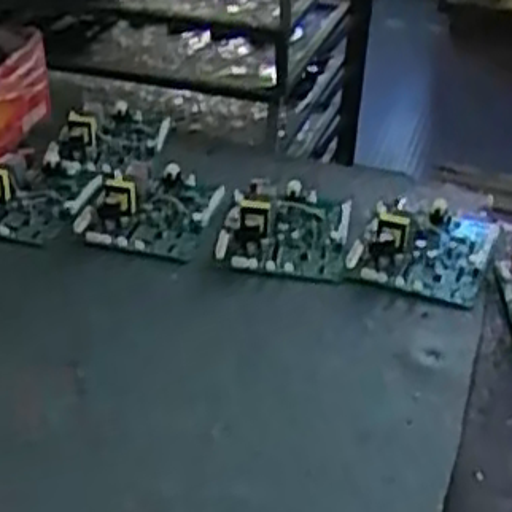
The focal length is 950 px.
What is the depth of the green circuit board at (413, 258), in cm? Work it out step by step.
Endpoints: (353, 242), (484, 276)
Real size ≈ 13.2 cm
Size in pixels = sqrt((484 - 353)^2 + (276 - 242)^2) = 135 px
Distance = focal length * real size / size in pixels = 950 * 13.2 / 135 = 92.9 cm
